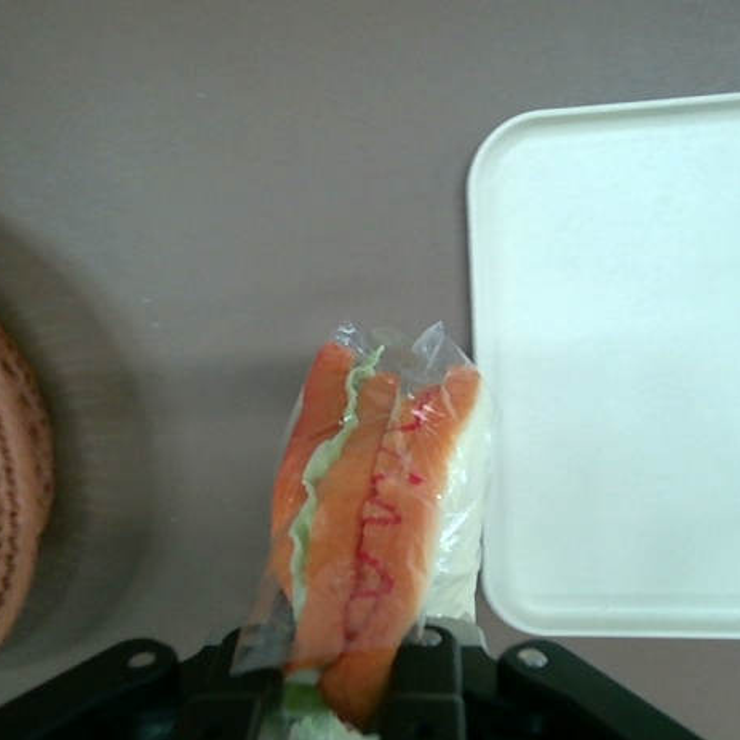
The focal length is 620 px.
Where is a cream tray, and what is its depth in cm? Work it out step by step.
Location: (688, 352)
Opposite edges: (689, 99), (689, 636)
Apparent span = 636 - 99 = 537 px
Real span ≈ 27.0 cm
Depth = focal length * real span / apparent span = 620 * 27.0 / 537 = 31.2 cm
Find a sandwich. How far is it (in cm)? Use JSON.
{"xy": [376, 513], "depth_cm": 12.7}
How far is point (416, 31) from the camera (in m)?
0.295
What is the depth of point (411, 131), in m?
0.304
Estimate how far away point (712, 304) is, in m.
0.300
